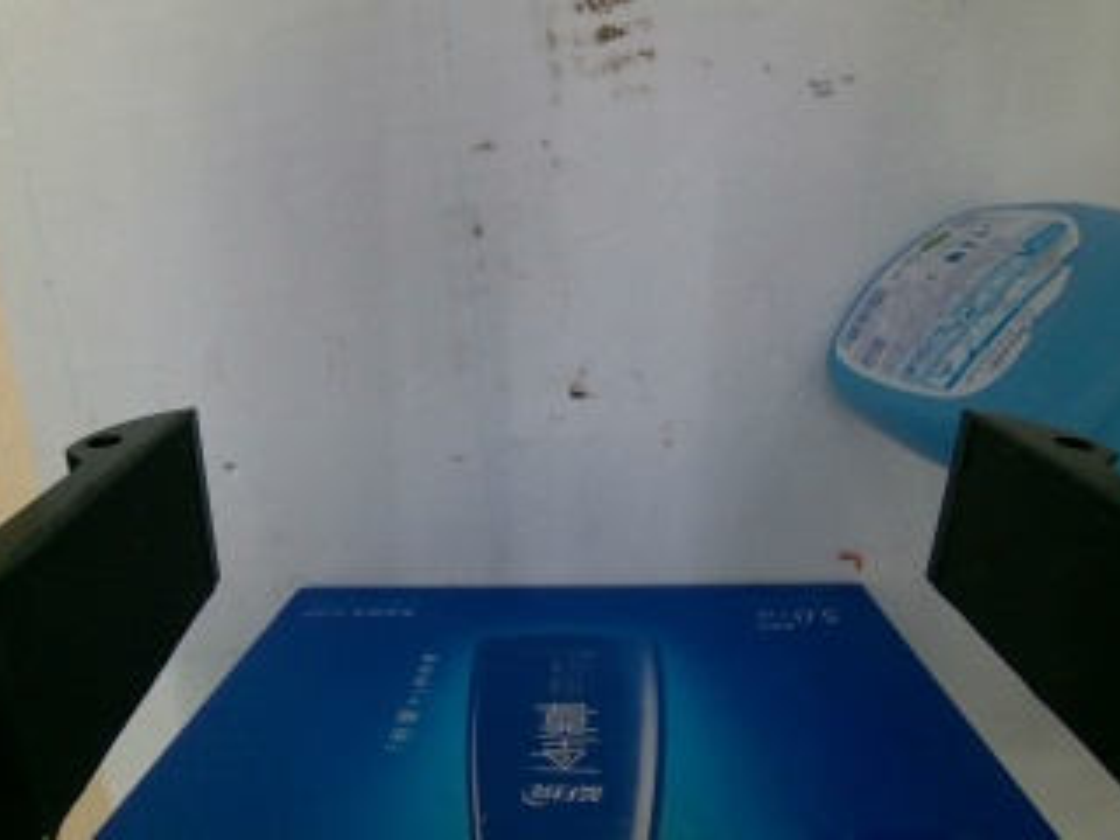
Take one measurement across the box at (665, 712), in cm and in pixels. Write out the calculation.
Actual size: about 24.5 cm
Edges: (201, 712), (957, 712)
Size in the image = 957 - 201 = 756 px
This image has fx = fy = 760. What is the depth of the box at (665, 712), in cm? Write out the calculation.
Distance from the camera = focal length * actual size / size in the image = 760 * 24.5 / 756 = 24.6 cm
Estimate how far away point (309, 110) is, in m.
0.298
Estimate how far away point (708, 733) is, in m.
0.232
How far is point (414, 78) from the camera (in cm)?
29.2
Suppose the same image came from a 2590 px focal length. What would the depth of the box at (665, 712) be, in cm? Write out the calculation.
Distance from the camera = focal length * actual size / size in the image = 2590 * 24.5 / 756 = 83.9 cm
